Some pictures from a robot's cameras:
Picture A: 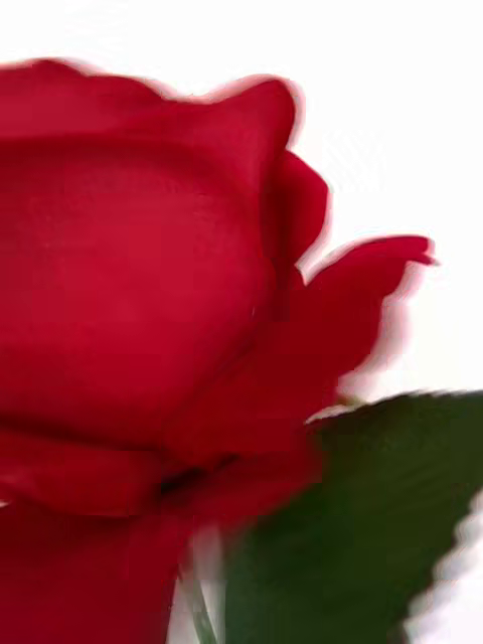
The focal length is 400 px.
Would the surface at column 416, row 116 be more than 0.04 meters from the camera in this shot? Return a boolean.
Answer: true
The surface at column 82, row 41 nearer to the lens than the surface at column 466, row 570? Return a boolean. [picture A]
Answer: true
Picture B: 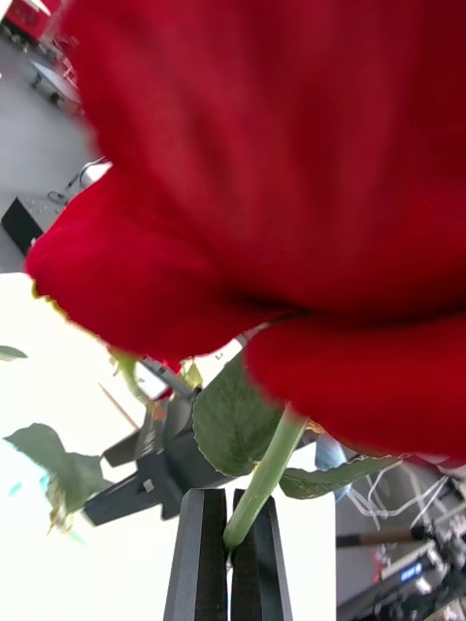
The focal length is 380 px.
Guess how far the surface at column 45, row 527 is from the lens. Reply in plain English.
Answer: That's 0.366 meters.
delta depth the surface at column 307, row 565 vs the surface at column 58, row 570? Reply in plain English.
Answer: Close to 0.267 meters.
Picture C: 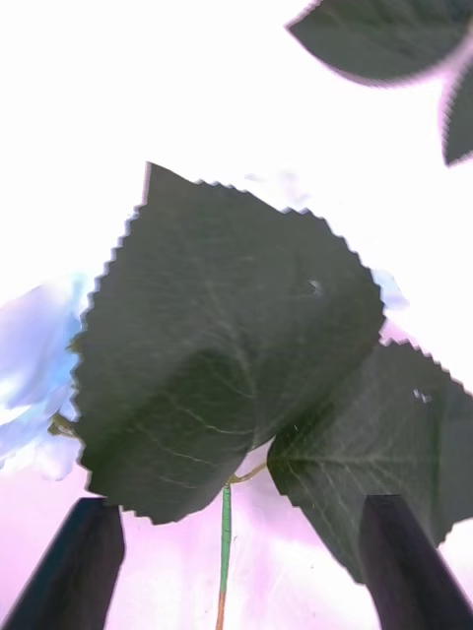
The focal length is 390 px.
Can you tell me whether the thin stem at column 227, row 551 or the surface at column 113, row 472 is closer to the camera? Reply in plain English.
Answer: The surface at column 113, row 472 is closer.
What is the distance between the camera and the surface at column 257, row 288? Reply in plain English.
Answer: It's 0.099 meters away.
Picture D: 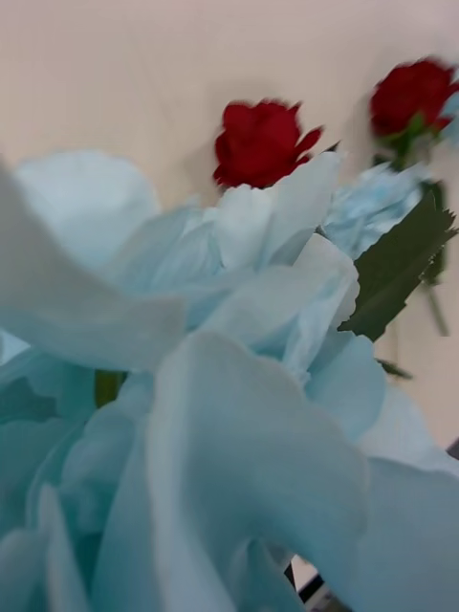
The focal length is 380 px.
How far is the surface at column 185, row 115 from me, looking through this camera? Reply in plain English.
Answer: Maybe 0.323 meters.
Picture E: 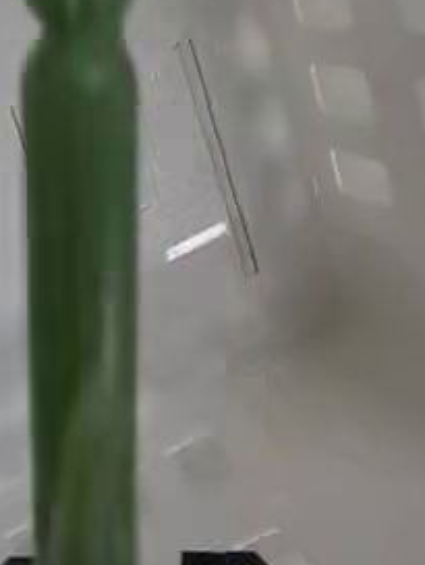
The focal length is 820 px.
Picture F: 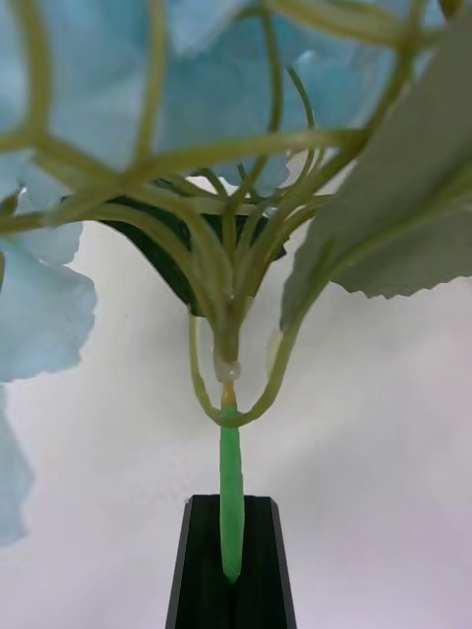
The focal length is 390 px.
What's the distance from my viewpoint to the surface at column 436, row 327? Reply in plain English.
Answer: It's about 0.190 meters away.
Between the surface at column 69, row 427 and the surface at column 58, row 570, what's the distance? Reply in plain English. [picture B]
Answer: That's roughly 0.160 meters.
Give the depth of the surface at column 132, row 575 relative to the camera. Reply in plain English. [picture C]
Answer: It's about 0.187 meters away.
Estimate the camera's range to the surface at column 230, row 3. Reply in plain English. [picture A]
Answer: Estimated at 0.092 meters.
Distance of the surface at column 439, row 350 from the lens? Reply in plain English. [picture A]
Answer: Looks like 0.106 meters.
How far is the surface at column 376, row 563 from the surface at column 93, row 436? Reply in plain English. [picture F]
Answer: Close to 0.151 meters.
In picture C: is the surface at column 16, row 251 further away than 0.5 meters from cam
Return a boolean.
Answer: false
